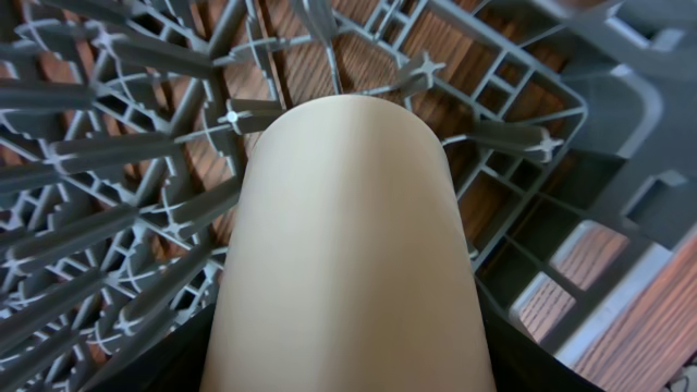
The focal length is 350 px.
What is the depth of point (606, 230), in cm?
15.7
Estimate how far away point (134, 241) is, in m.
0.229
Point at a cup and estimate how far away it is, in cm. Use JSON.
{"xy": [349, 240], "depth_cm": 7.0}
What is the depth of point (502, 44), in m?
0.201
